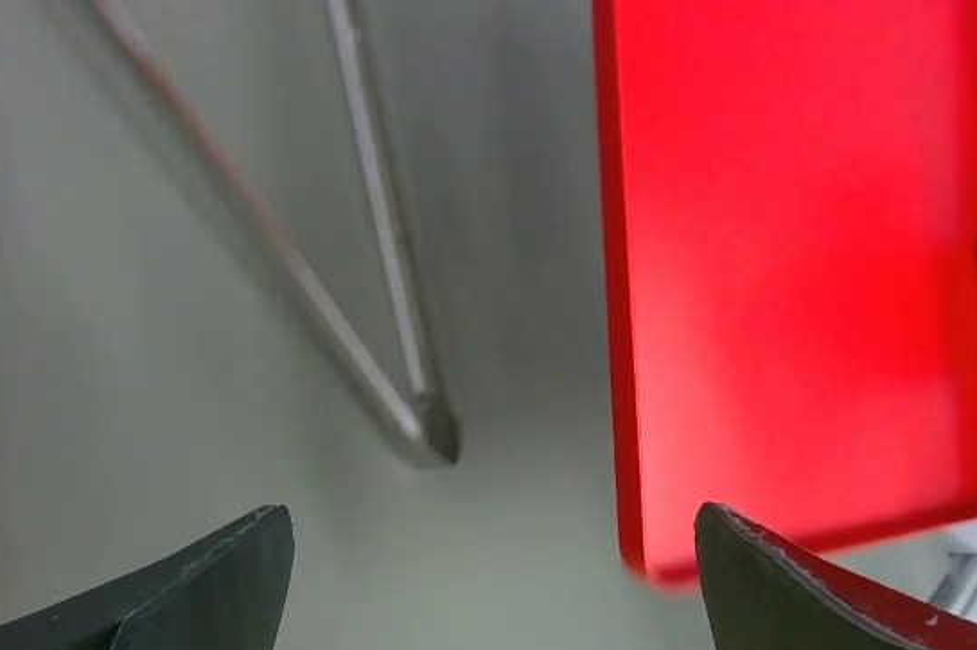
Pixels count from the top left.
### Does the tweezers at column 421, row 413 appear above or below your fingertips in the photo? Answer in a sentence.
In the photo, the tweezers at column 421, row 413 is above the fingertips.

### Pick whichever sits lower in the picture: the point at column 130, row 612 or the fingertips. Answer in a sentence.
The point at column 130, row 612 is lower in the picture.

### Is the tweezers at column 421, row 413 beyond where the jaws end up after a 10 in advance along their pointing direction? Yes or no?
No.

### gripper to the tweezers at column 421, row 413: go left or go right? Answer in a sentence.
It's left for the tweezers at column 421, row 413.

